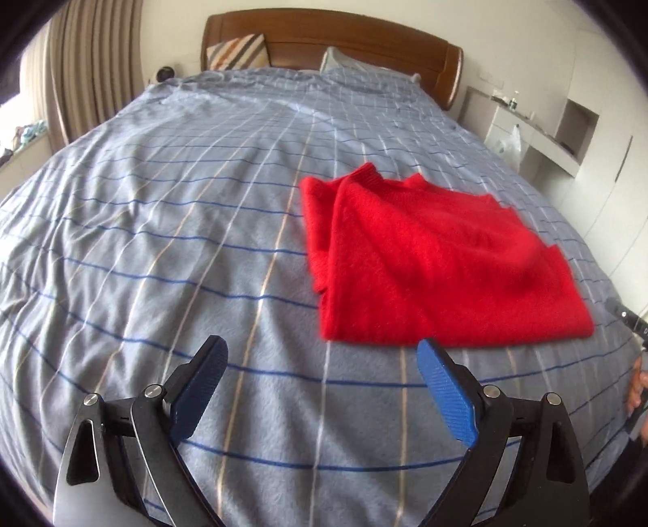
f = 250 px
Where in the image can you see the bed?
Answer: 162,227
Which has the larger depth value, the point at 209,413 or the point at 160,153?
Answer: point at 160,153
Can you estimate how far the red sweater at 429,264 is from the point at 282,268, in centimetres? Leave out the unit.
Answer: 11.3
